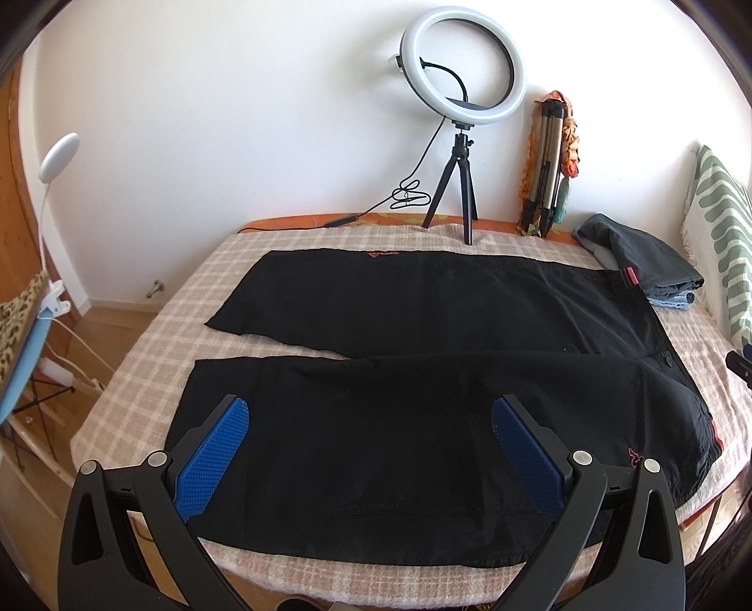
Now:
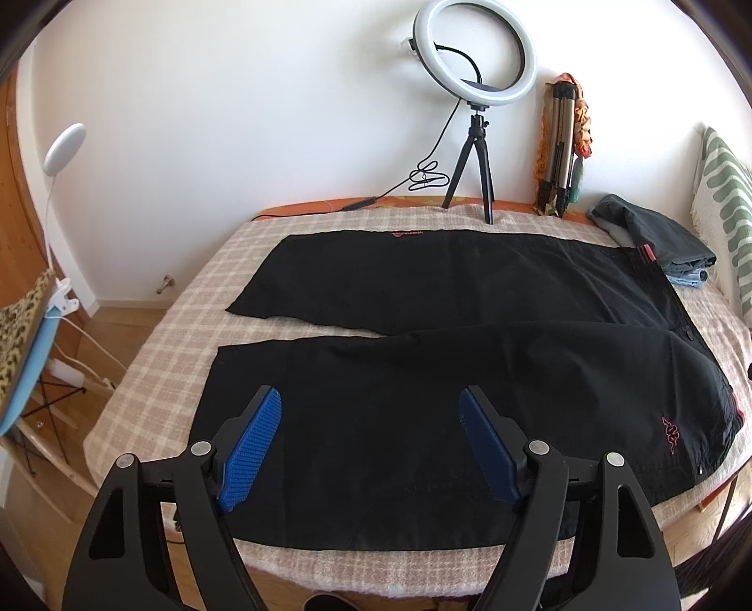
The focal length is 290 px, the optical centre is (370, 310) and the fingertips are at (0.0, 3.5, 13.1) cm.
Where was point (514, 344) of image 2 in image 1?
[470, 373]
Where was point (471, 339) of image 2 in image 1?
[429, 367]
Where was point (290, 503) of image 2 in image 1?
[250, 510]
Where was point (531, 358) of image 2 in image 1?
[487, 388]
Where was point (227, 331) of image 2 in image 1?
[204, 344]
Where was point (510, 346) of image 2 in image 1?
[466, 375]
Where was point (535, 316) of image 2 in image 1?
[500, 343]
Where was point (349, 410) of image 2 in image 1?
[308, 428]
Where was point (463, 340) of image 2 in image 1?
[420, 367]
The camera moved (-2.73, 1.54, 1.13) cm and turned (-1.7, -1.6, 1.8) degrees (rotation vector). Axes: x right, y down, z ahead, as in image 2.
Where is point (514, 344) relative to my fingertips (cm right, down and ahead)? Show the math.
In image 1: (470, 373)
Lens distortion: too large to triangulate
Depth: about 22.2 cm
Right of the camera: about 12.2 cm
Down from the camera: about 2.8 cm
From the fingertips = (right, down, depth) - fingertips = (12.2, 2.8, 22.2) - (0.0, 3.5, 13.1) = (12.2, -0.7, 9.1) cm
Between the fingers? no
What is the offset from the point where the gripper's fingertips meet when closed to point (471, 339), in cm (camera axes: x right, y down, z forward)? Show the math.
In image 1: (429, 367)
Lens distortion: too large to triangulate
Depth: about 23.4 cm
Right of the camera: about 8.6 cm
Down from the camera: about 2.4 cm
From the fingertips = (right, down, depth) - fingertips = (8.6, 2.4, 23.4) - (0.0, 3.5, 13.1) = (8.6, -1.1, 10.3) cm
Between the fingers? no
